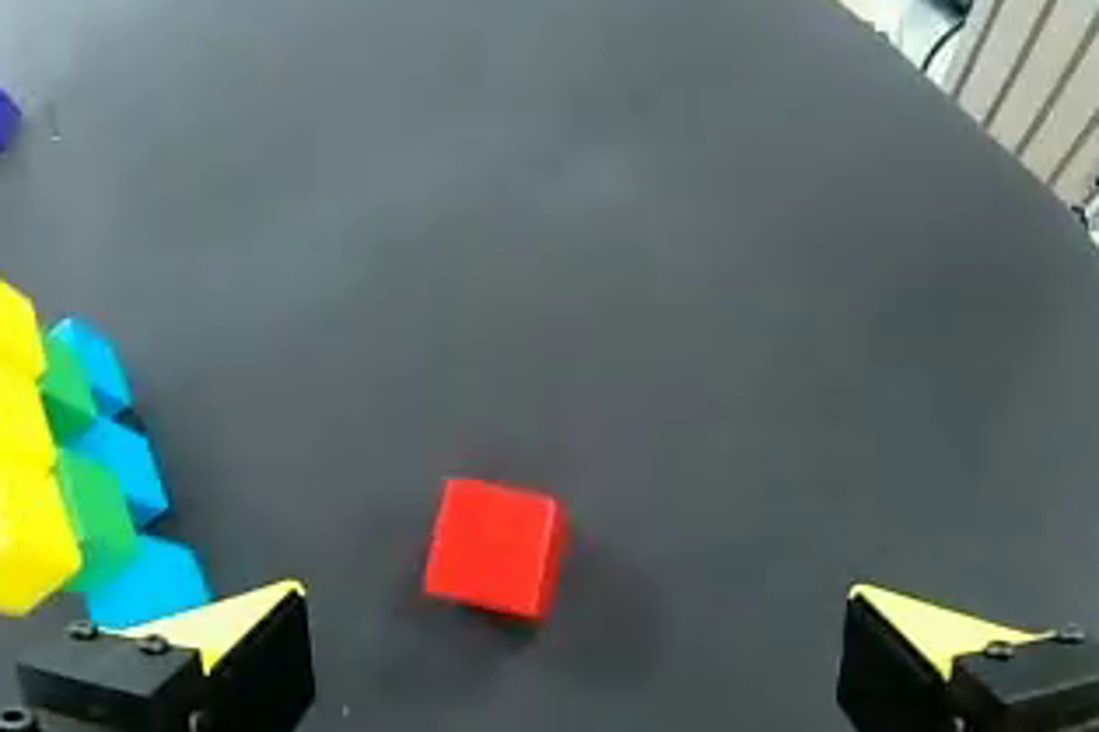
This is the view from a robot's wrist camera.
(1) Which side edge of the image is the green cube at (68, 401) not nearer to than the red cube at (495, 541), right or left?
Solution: right
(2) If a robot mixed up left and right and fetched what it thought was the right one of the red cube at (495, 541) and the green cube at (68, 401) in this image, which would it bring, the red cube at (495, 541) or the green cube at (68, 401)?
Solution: the green cube
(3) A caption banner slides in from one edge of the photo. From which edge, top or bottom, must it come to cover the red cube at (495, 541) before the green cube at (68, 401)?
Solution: bottom
